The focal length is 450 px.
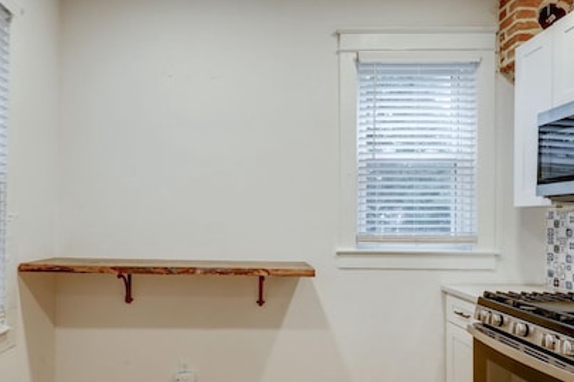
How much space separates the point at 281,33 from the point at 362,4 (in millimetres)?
508

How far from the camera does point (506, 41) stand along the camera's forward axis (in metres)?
2.72

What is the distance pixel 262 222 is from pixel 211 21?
4.04 ft

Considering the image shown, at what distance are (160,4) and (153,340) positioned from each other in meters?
1.99

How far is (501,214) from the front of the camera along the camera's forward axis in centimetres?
277

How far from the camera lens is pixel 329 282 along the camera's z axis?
8.70 ft

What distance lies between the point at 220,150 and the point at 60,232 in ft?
3.50

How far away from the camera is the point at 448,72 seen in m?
2.80

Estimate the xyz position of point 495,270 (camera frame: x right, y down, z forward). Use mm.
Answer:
(1217, 480, 2736)

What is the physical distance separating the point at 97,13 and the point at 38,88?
2.03 feet

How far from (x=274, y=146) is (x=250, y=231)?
0.52 m

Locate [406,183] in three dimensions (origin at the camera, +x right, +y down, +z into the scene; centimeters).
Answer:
(69, -4, 273)

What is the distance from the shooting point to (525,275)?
9.05 feet

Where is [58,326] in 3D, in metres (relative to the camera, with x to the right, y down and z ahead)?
(-1.35, 0.80, 2.47)

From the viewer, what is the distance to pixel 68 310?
2.48 m

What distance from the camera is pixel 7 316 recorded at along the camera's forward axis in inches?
77.2

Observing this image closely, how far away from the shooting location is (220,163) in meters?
2.64

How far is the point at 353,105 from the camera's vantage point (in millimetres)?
2715
